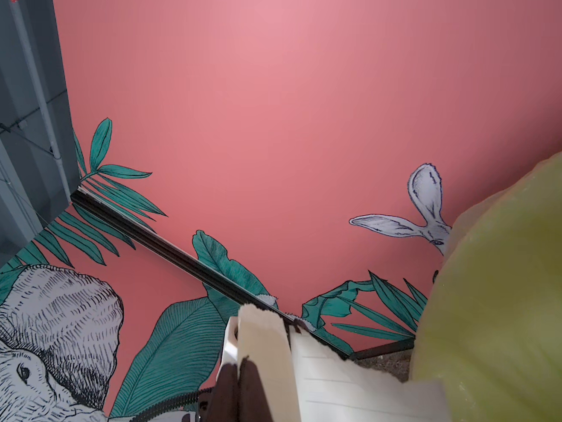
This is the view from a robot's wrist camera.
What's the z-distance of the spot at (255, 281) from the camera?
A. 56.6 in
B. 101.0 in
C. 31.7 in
C. 31.7 in
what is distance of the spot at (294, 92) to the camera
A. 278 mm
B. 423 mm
B. 423 mm
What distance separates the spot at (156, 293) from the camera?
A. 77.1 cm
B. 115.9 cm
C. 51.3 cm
A. 77.1 cm
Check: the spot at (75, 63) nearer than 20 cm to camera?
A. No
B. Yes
A. No
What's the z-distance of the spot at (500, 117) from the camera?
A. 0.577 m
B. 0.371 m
B. 0.371 m
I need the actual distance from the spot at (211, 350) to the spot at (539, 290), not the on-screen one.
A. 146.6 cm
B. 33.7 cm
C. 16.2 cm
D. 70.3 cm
D. 70.3 cm
